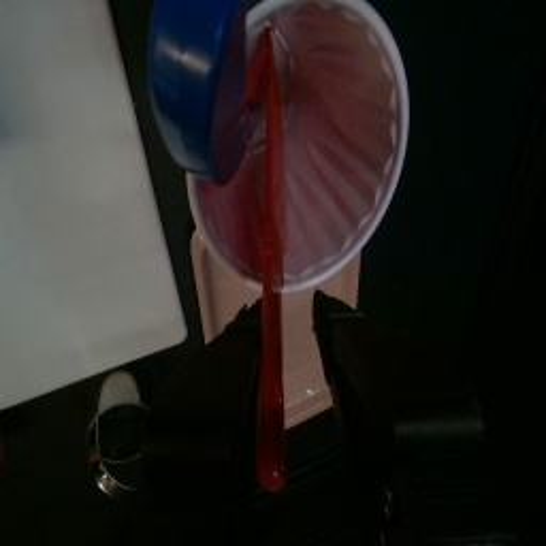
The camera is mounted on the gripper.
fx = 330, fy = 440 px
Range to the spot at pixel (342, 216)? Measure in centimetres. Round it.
That's 18 centimetres.
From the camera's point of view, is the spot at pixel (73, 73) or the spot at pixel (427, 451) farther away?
Looks like the spot at pixel (73, 73).
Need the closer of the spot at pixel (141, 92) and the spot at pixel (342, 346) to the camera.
The spot at pixel (342, 346) is nearer.
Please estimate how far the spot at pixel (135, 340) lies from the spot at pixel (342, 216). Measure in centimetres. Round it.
roughly 21 centimetres
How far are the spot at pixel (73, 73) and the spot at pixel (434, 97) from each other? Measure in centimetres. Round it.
That's roughly 28 centimetres.
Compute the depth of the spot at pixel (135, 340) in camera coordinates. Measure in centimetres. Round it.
The camera is 30 centimetres from the spot at pixel (135, 340).
